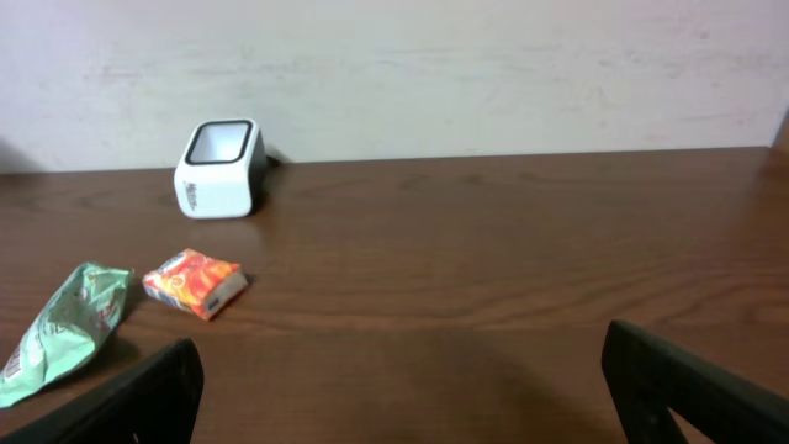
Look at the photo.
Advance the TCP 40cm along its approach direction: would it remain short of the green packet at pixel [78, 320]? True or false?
false
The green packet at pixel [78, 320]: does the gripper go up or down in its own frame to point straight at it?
down
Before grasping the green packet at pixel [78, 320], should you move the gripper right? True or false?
false
